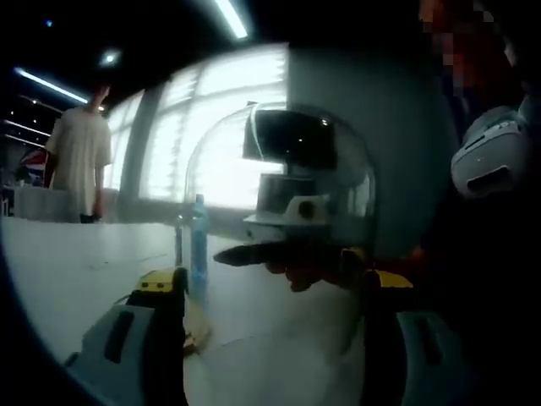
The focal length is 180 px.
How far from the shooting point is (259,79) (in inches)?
60.65

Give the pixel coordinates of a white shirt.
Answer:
[79, 161]

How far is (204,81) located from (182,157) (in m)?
1.02

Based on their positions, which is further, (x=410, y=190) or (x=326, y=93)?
(x=326, y=93)

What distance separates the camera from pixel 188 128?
1.70 metres

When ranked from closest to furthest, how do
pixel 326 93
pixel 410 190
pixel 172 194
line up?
pixel 410 190, pixel 326 93, pixel 172 194

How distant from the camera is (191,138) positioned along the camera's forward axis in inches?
66.02

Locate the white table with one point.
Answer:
(84,271)

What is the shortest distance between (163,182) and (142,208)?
20.80 inches

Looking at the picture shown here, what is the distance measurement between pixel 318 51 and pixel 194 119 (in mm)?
1542

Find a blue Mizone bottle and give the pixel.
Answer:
(199, 241)

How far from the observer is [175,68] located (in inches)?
79.61

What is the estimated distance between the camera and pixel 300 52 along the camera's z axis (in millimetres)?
1445

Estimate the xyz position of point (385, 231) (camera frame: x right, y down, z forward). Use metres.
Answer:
(0.760, 0.242, 1.056)

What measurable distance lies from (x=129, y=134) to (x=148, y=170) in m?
1.12

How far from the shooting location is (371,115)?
116.9cm

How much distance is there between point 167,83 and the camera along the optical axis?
1998 mm

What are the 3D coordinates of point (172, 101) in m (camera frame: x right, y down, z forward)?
(-1.392, -1.292, 1.874)

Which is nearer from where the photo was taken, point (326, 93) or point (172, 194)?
point (326, 93)

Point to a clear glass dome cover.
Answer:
(221,152)

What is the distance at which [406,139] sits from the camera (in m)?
1.06
